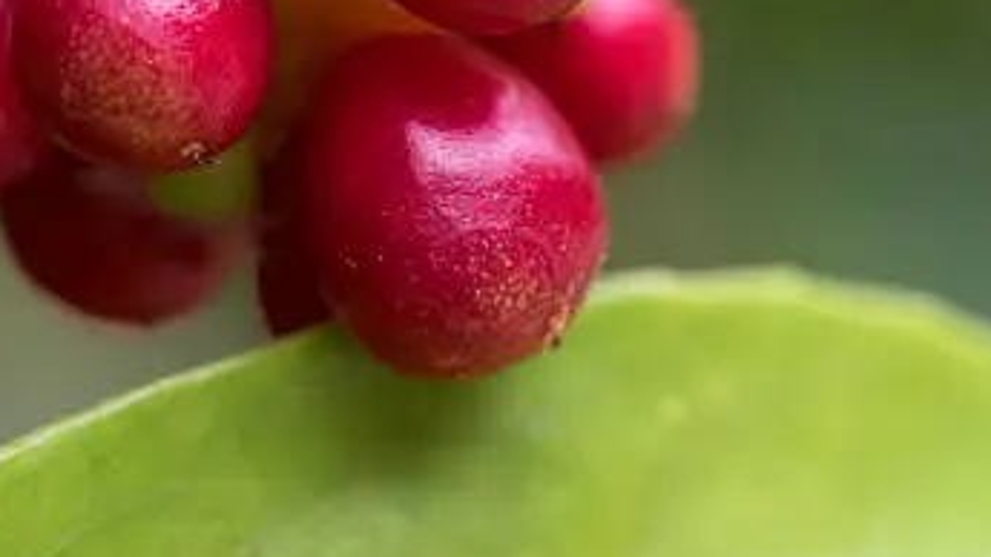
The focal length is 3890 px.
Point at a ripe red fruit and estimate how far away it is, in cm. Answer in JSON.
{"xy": [446, 208], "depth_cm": 11.2}
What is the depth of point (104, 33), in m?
0.109
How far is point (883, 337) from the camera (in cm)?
13.2
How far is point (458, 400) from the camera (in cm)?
12.0
